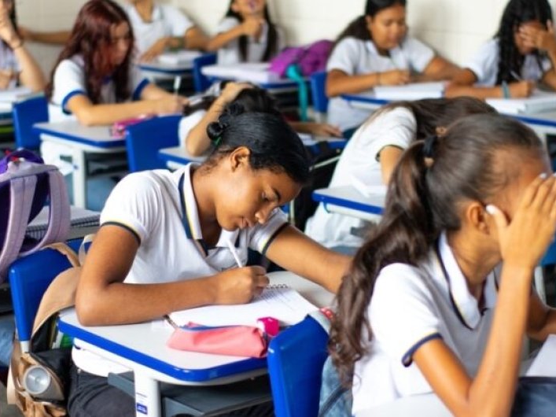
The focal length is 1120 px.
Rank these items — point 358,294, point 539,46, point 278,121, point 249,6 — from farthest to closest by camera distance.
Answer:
point 249,6
point 539,46
point 278,121
point 358,294

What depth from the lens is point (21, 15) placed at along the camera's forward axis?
7.18m

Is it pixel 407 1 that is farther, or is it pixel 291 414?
pixel 407 1

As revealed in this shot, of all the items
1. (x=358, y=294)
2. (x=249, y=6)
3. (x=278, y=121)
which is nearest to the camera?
(x=358, y=294)

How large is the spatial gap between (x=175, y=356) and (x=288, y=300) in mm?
353

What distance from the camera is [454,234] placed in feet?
5.64

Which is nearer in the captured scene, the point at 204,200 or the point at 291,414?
the point at 291,414

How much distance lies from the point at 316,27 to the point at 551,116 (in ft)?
7.45

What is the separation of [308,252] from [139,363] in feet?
1.83

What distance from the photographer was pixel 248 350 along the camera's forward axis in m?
1.91

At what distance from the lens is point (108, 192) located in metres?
4.31

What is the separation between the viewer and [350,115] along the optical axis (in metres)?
5.38

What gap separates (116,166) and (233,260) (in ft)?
7.01

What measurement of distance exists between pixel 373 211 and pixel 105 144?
138 cm

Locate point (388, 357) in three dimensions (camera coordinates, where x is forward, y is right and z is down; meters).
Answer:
(1.70, 0.17, 0.23)

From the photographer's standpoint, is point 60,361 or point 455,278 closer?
point 455,278

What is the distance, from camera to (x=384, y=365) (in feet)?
5.60

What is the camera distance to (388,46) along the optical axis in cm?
556

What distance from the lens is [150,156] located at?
13.0 ft

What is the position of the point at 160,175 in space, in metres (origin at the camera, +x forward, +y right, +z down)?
(2.27, -0.24, -0.07)

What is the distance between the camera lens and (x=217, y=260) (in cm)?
233

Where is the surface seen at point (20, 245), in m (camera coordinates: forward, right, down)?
(2.49, -0.57, 0.08)

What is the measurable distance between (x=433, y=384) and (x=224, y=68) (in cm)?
462
